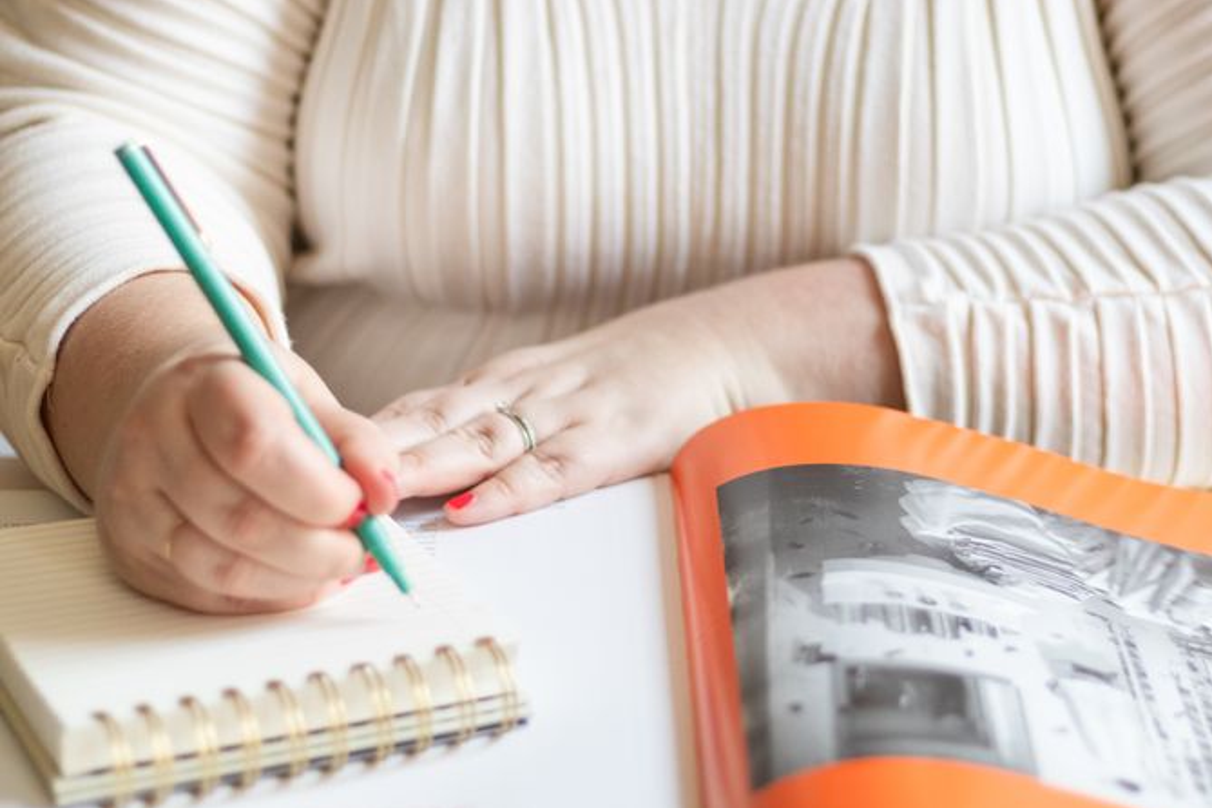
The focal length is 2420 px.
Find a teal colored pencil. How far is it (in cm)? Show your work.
Pixel: (243, 328)
Edges: (127, 144), (410, 589)
Apparent size = √((410 - 127)² + (589 - 144)²) = 527 px
True size ≈ 14.5 cm
Distance = focal length · true size / apparent size = 2420 · 14.5 / 527 = 66.6 cm
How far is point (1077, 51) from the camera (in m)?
1.002
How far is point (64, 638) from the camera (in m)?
0.660
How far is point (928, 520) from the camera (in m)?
0.725
